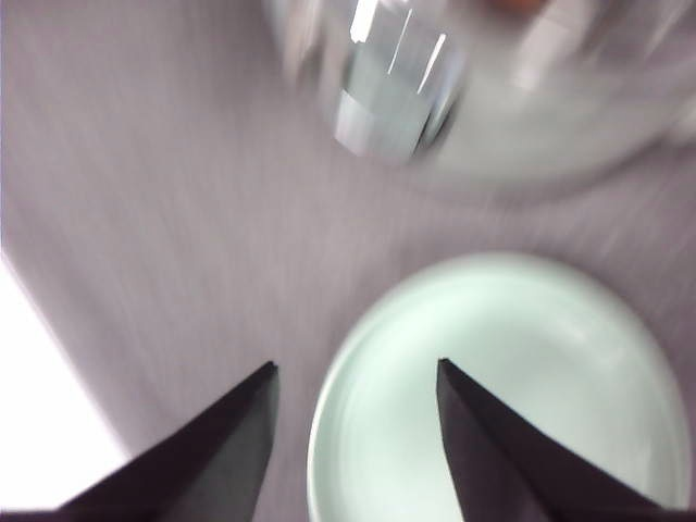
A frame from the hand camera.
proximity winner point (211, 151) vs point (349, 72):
point (349, 72)
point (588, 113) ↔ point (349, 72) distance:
95 mm
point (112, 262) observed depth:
268 mm
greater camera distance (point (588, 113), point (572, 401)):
point (572, 401)
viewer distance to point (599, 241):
301 mm
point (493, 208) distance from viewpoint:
295 mm
